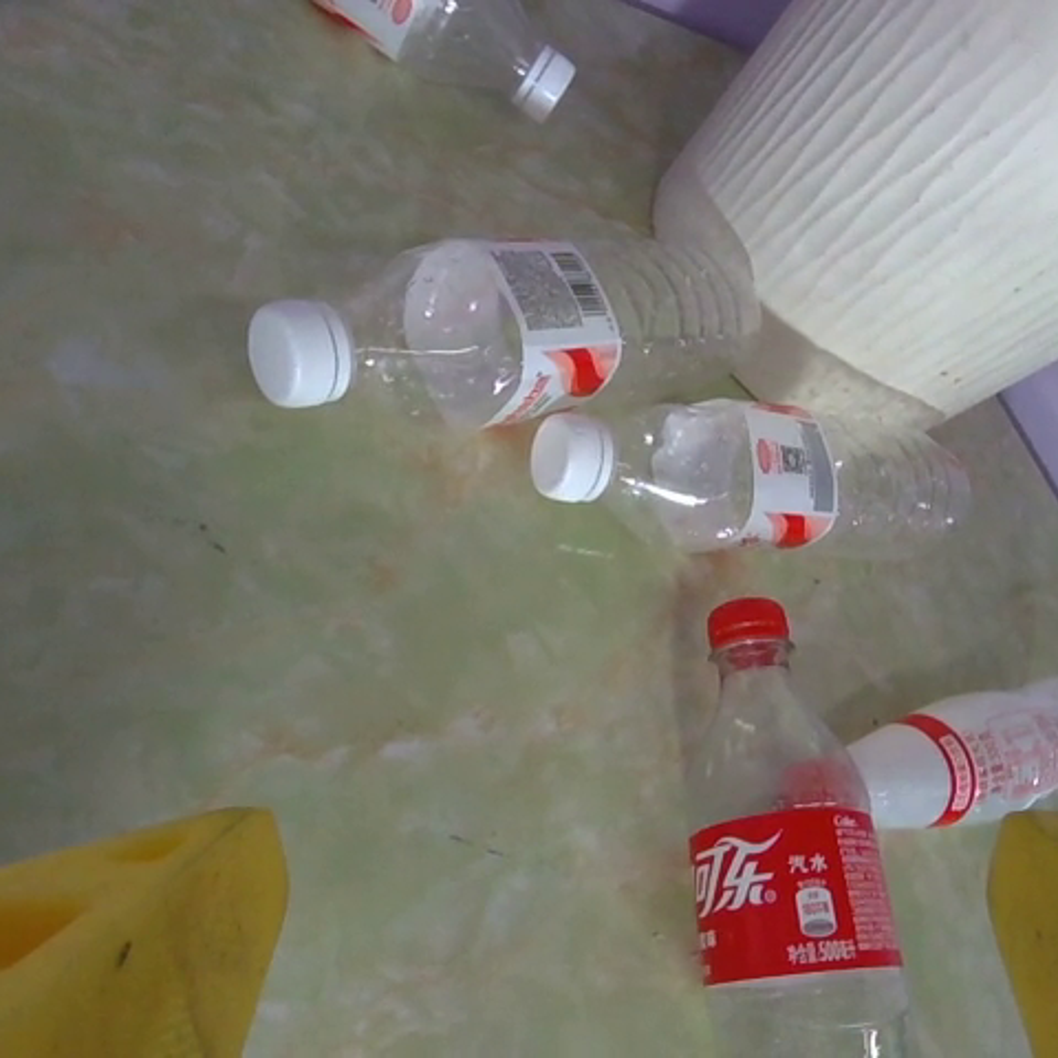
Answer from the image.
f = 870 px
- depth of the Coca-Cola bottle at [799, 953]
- That's 245 millimetres.
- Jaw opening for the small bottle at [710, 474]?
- About 55 millimetres across.
